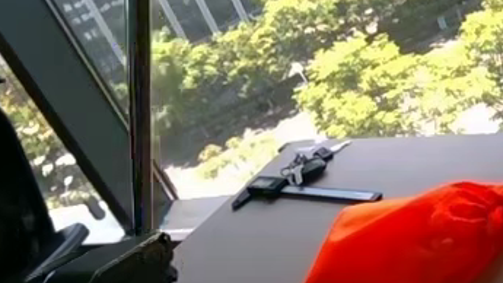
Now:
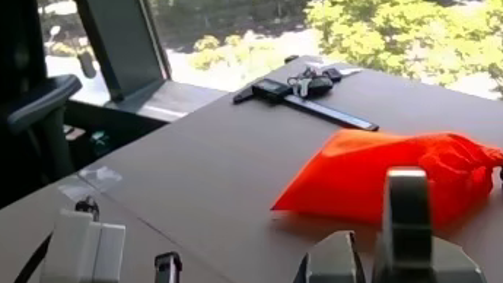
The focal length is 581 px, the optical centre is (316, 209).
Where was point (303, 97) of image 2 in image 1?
[300, 184]
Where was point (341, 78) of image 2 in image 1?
[333, 154]
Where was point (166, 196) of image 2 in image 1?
out of view
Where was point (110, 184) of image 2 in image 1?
out of view
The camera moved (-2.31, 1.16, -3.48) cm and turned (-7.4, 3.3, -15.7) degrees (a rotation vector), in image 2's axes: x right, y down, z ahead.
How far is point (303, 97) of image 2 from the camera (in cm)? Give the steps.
Same point in image 1: (300, 184)
Lens distortion: small
With the camera's turn undone = (300, 184) rotated by (7.4, -3.3, 15.7) degrees = (284, 101)
Parallax in x = 284 - 303 = -19 px
Pixels from centre = 284 - 316 = -32 px
Depth = (focal length * move right - pixels from centre * move ahead) / parallax = (581 * (-2.31) - (-32) * (-3.48)) / (-19) = (-1342.11 - 111.36) / (-19) = -1453.47 / (-19) = 76.5 cm
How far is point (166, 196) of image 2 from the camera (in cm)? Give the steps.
Same point in image 1: out of view, so can't triangulate
Estimated depth ≈ 63.8 cm
